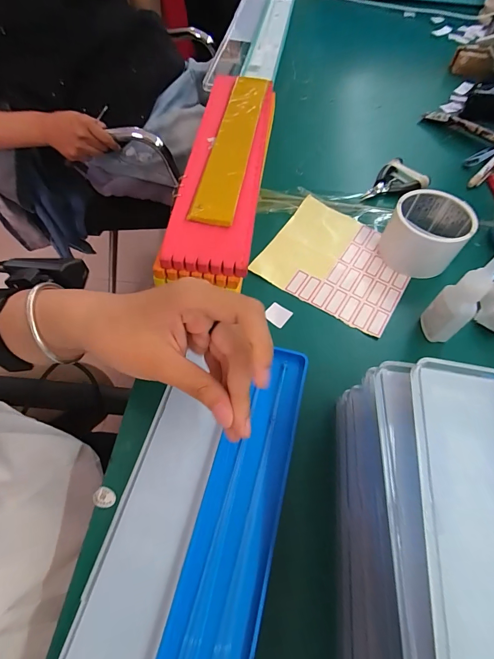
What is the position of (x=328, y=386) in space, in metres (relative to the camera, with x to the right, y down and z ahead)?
(0.077, 0.054, 0.321)

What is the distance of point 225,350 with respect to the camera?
0.713 ft

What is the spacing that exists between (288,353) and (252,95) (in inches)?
13.66

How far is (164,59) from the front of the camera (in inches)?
27.99

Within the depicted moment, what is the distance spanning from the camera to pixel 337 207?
0.41m

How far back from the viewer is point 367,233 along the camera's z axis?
0.39 m

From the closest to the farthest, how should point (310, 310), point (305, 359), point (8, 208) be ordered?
1. point (305, 359)
2. point (310, 310)
3. point (8, 208)

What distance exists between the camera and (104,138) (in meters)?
0.62

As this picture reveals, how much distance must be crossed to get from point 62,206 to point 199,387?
0.76m

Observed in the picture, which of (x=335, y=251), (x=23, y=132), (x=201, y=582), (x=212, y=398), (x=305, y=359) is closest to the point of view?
(x=212, y=398)

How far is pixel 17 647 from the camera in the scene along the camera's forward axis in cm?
24.1

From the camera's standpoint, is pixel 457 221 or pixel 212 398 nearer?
pixel 212 398

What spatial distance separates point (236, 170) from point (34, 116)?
0.48 metres

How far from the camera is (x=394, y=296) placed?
0.35 m

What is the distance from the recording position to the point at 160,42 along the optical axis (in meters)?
0.70

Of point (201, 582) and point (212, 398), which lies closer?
point (212, 398)

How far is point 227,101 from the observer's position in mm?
428

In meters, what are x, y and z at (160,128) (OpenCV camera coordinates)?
(-0.173, -0.402, 0.684)

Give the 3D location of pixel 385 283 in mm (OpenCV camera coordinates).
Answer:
(145, -48, 358)

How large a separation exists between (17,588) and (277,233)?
1.277 ft

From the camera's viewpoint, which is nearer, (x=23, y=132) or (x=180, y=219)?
(x=180, y=219)

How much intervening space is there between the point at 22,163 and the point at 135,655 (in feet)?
2.63

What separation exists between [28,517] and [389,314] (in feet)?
1.21
